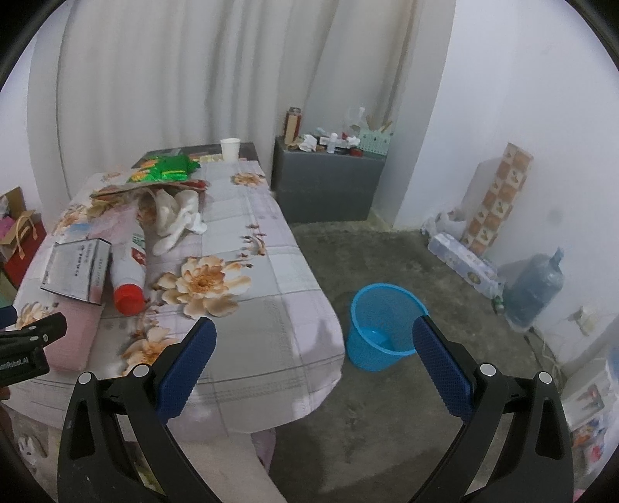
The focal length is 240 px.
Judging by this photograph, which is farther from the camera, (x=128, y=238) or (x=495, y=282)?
(x=495, y=282)

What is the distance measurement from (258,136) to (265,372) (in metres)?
1.10

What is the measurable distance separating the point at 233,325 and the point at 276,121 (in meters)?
1.08

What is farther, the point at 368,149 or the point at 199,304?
the point at 368,149

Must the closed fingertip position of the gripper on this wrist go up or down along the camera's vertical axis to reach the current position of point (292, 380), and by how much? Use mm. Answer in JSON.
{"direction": "down", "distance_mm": 96}

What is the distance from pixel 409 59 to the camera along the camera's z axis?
0.96m

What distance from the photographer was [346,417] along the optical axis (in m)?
0.57

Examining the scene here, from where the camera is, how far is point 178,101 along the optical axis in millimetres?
803

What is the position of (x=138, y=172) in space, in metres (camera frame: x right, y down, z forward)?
(-0.381, -0.173, 0.388)

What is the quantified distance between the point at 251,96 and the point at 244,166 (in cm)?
60.8

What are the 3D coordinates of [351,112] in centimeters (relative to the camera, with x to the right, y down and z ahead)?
(21.5, -81.9, 120.2)

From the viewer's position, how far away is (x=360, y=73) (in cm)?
106.5

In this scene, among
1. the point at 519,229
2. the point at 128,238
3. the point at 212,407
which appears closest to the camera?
the point at 212,407

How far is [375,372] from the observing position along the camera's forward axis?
699 mm

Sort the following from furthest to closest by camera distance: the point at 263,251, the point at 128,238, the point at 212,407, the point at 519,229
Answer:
the point at 519,229 > the point at 263,251 > the point at 128,238 > the point at 212,407

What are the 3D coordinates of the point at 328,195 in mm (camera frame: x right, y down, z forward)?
(72, -302, 1223)

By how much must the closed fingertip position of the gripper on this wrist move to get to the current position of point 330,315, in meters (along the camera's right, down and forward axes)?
(0.018, 0.039, 0.148)

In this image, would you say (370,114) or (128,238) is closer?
(128,238)

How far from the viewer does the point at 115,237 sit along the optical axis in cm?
22.6

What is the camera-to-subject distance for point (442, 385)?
0.226 ft

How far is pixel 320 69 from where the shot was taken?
3.293 ft

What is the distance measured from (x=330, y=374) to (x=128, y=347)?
0.23 metres

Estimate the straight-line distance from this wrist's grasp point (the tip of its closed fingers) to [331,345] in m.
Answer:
0.14

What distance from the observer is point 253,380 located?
0.21 meters

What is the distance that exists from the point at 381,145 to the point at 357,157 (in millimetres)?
179

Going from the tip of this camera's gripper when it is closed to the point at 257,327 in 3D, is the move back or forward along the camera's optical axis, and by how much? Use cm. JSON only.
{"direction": "forward", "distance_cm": 11.9}

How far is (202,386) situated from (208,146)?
0.99 metres
